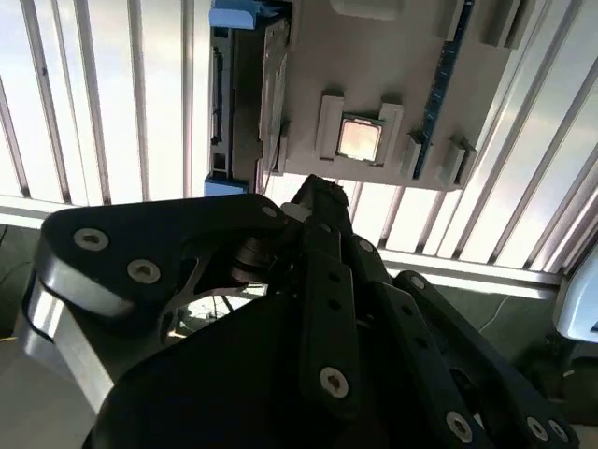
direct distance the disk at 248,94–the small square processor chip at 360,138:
6.6 inches
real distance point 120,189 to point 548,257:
17.4 inches
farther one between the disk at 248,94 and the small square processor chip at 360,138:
the small square processor chip
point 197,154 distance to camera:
13.3 inches
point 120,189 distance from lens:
14.1 inches
